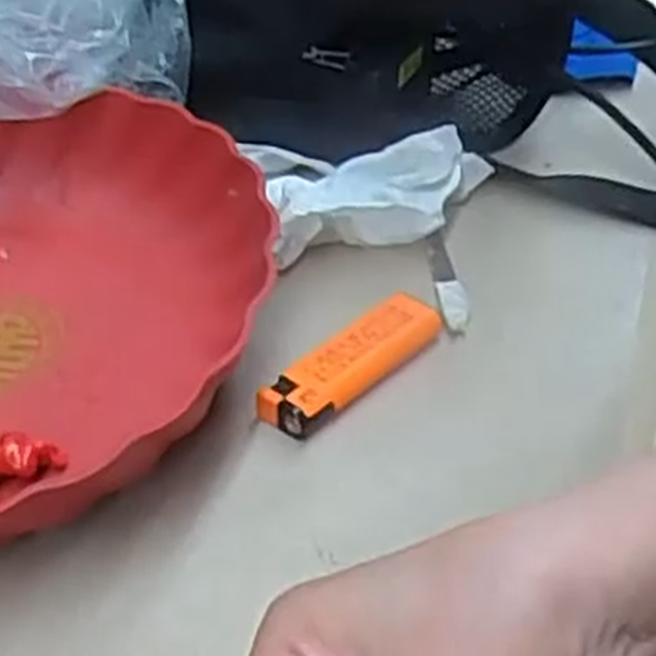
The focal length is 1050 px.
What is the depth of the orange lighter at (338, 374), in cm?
39.0
